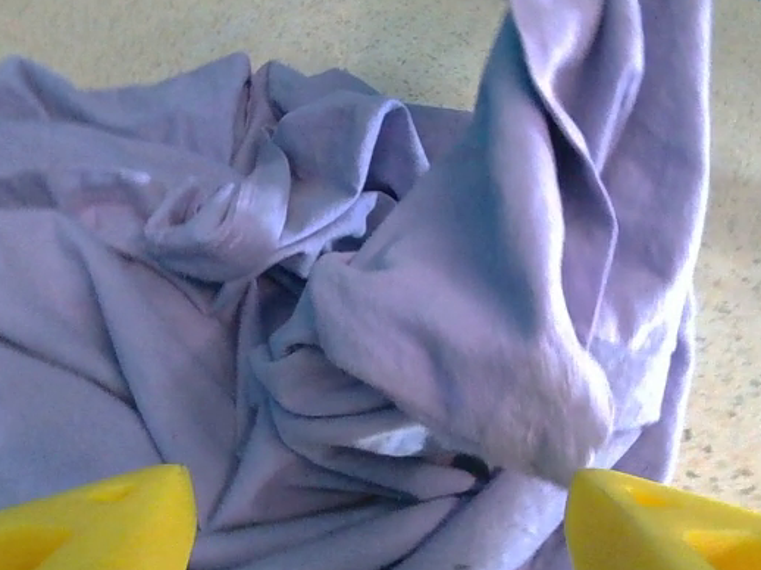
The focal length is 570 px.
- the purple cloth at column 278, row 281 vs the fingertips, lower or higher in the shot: higher
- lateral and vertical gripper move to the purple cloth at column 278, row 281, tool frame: left: 1.8 in; down: 1.5 in
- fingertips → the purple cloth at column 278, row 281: 6.6 in
